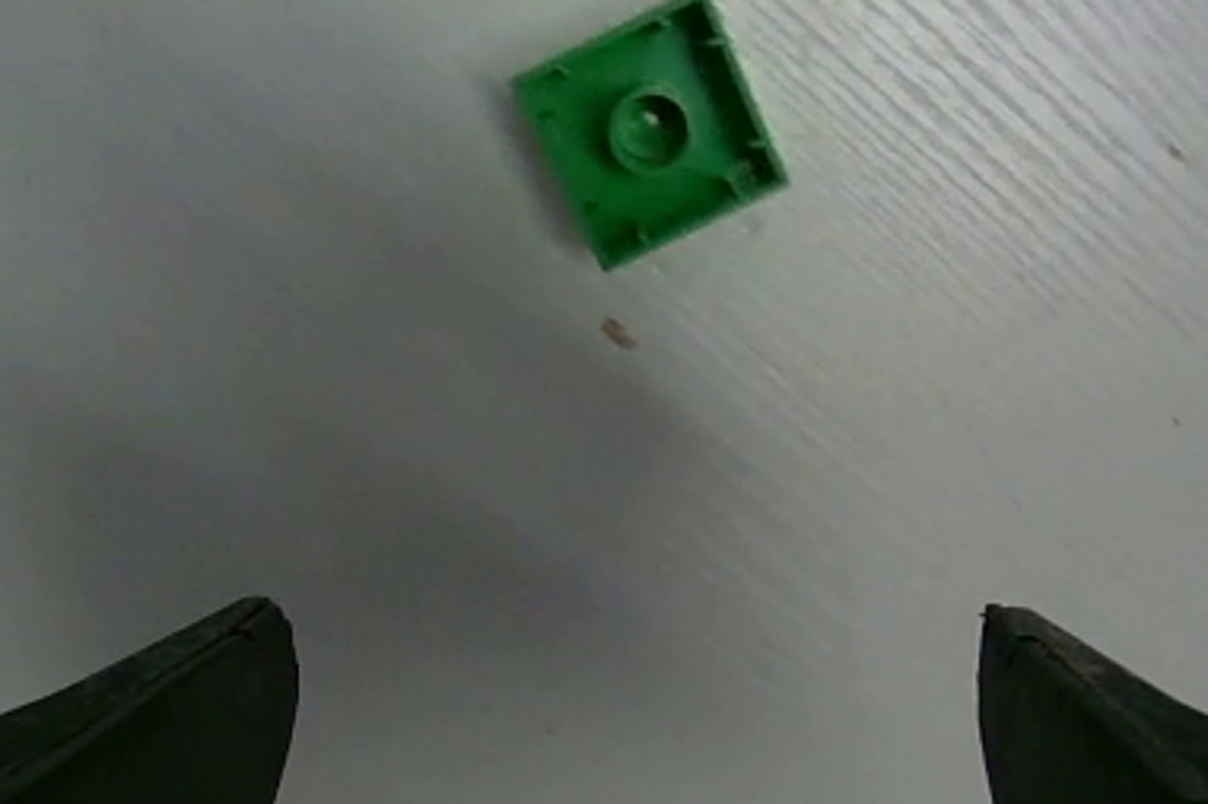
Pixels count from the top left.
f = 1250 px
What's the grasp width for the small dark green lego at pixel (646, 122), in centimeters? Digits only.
3.1
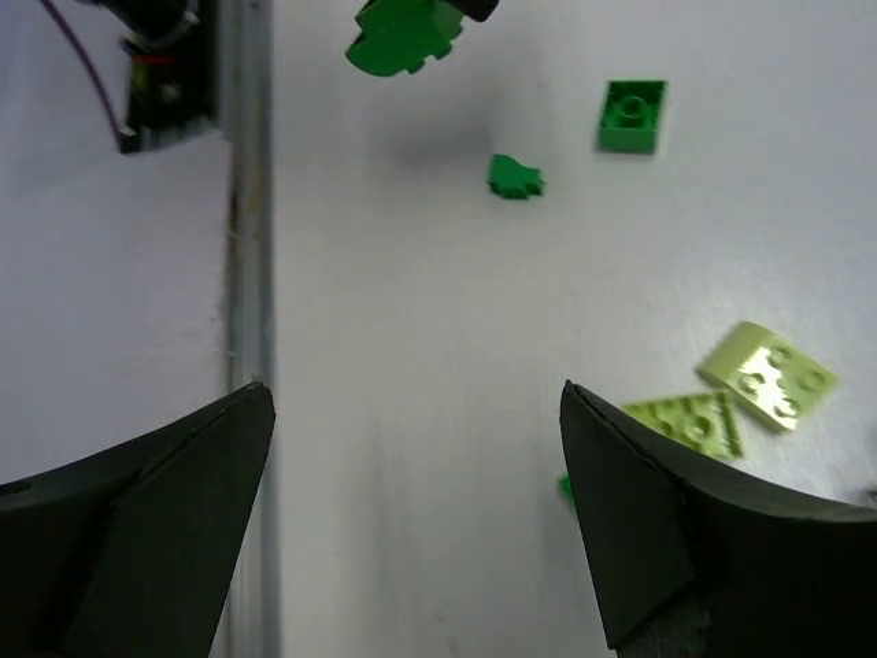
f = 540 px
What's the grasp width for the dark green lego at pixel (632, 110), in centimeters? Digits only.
3.1
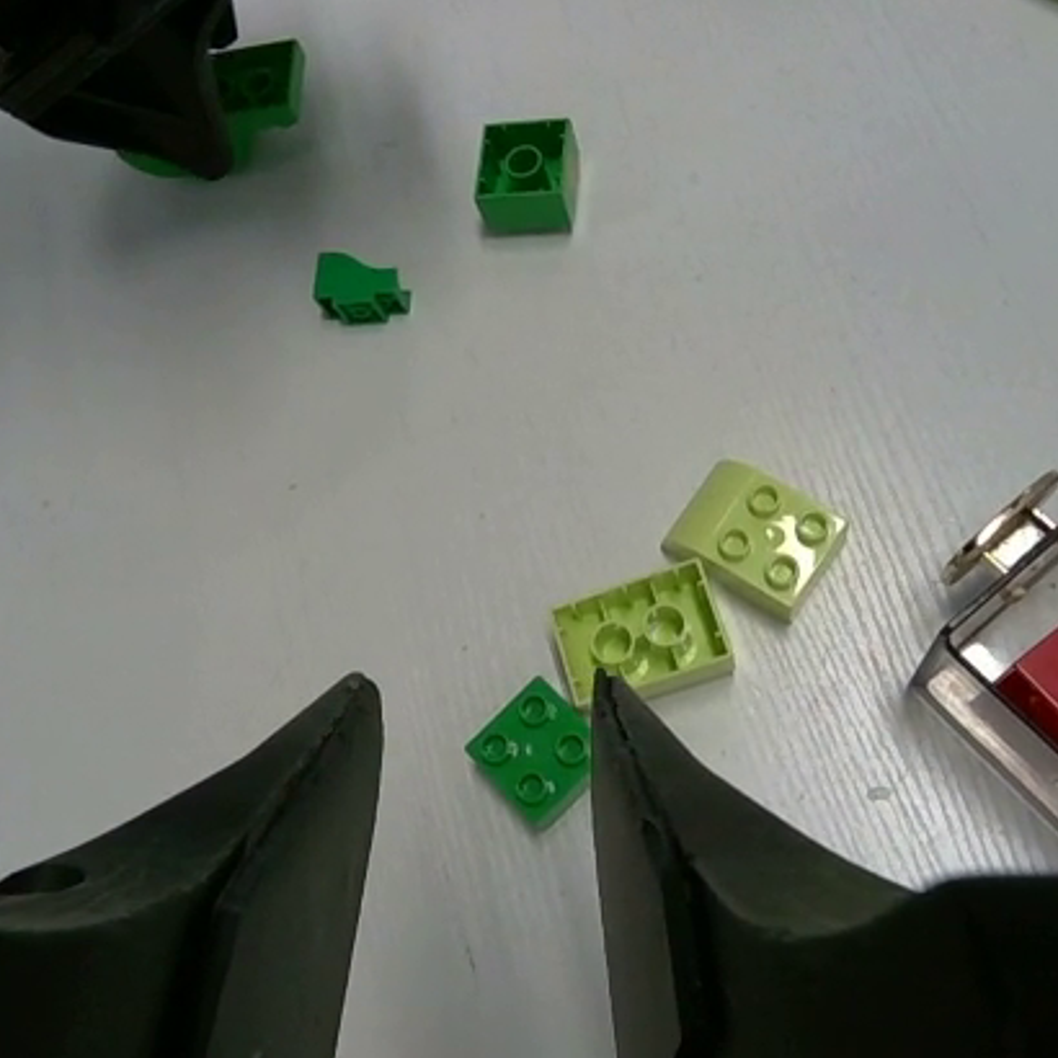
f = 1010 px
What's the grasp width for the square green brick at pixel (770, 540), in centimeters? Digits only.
4.6
